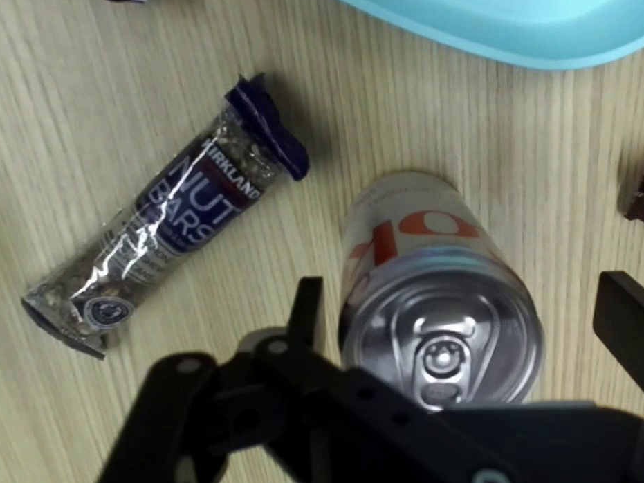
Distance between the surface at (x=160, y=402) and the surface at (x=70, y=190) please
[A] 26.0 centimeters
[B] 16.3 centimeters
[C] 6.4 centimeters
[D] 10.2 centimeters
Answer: [B]
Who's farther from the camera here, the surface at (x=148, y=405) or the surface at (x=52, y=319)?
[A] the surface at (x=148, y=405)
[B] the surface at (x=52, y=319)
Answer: [B]
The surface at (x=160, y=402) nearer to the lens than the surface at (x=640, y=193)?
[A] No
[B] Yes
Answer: [B]
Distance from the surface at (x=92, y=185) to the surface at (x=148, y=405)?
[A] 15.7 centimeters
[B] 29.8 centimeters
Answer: [A]
